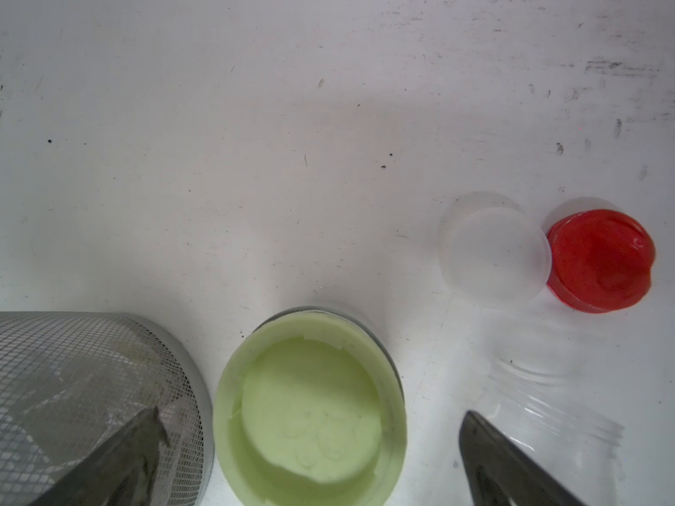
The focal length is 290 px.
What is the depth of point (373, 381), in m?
0.117
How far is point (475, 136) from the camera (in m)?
0.225
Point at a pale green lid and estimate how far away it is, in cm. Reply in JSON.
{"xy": [308, 417], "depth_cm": 12.5}
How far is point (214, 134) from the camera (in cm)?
25.9
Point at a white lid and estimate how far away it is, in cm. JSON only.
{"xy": [495, 251], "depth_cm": 21.1}
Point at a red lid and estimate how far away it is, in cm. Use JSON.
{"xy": [601, 261], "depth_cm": 19.4}
